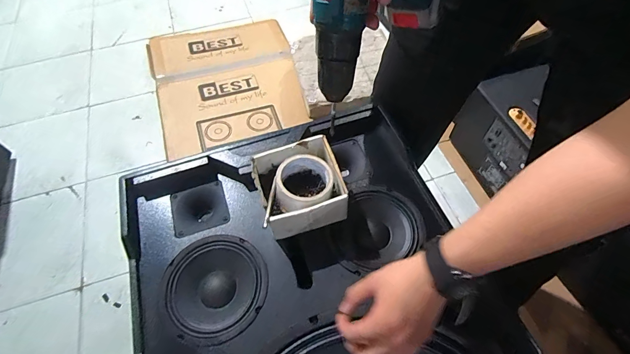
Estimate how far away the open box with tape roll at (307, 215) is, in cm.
55.4
